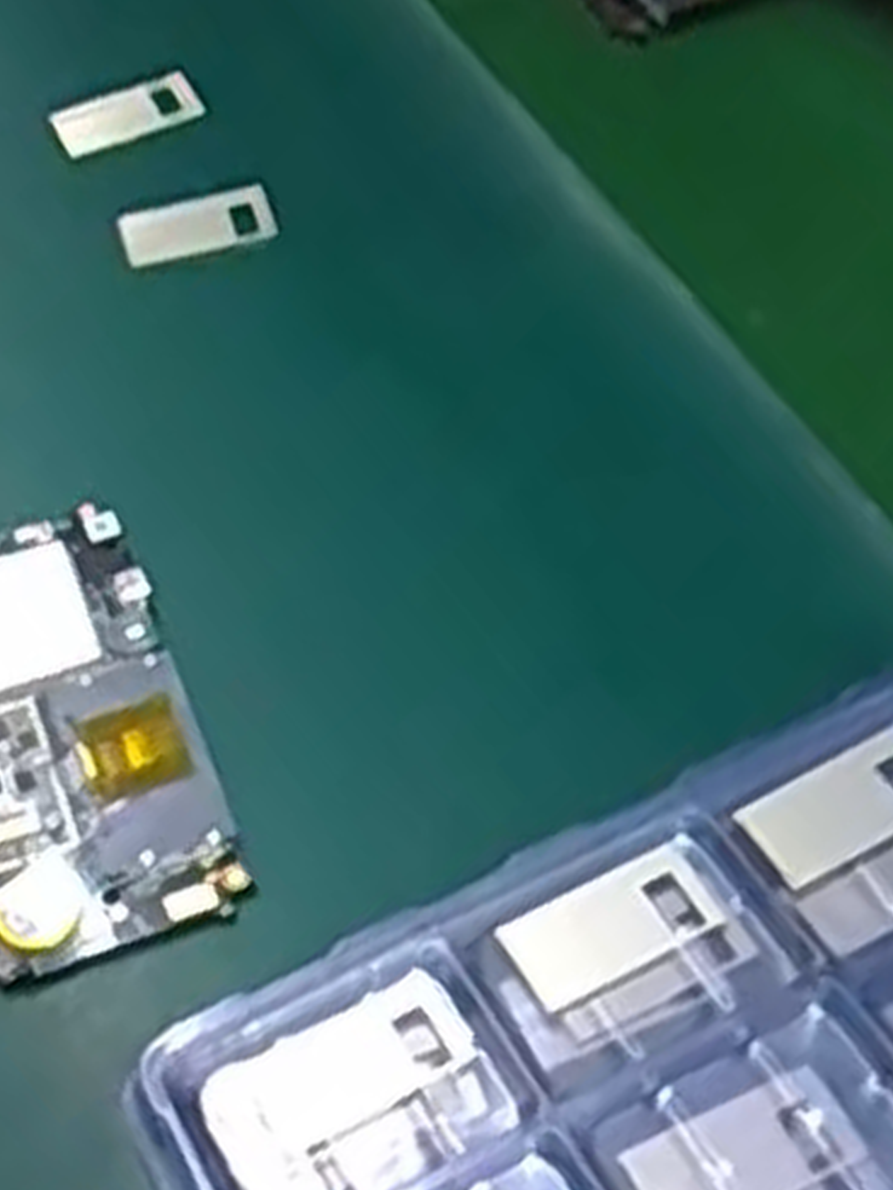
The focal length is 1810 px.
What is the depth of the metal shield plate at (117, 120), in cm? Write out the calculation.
Opposite edges: (56, 139), (196, 92)
Actual span: about 4.5 cm
Span in the image = sqrt((196 - 56)^2 + (139 - 92)^2) = 148 px
Depth = focal length * actual span / span in the image = 1810 * 4.5 / 148 = 55.0 cm
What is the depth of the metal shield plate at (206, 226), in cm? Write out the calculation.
Opposite edges: (120, 244), (273, 208)
Actual span: about 4.5 cm
Span in the image = sqrt((273 - 120)^2 + (244 - 208)^2) = 157 px
Depth = focal length * actual span / span in the image = 1810 * 4.5 / 157 = 51.9 cm
